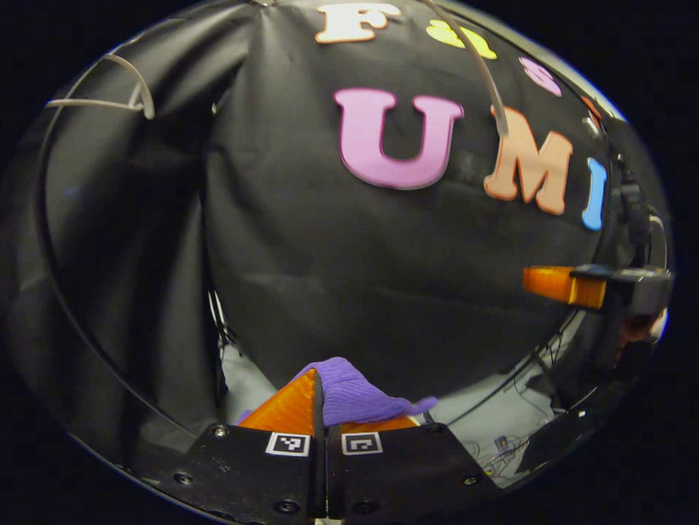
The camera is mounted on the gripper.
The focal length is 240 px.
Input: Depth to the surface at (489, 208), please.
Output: 40.3 cm.
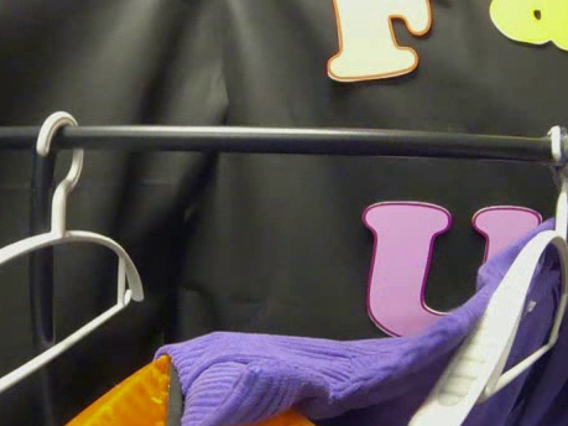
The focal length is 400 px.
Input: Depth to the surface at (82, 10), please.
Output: 42.8 cm.
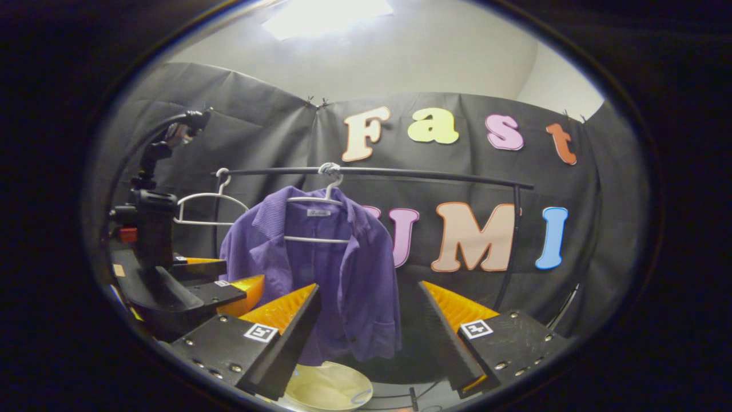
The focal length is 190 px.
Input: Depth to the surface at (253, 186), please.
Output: 63.5 cm.
